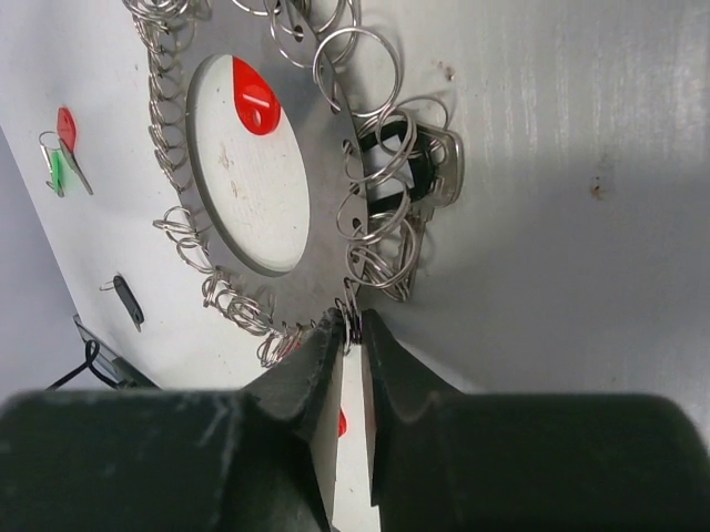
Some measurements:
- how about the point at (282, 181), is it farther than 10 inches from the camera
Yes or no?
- no
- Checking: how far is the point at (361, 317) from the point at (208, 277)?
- 4.8 inches
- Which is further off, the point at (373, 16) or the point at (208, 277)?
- the point at (208, 277)
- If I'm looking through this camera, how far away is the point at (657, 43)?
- 2.8 inches
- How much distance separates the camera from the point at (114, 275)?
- 15.4 inches
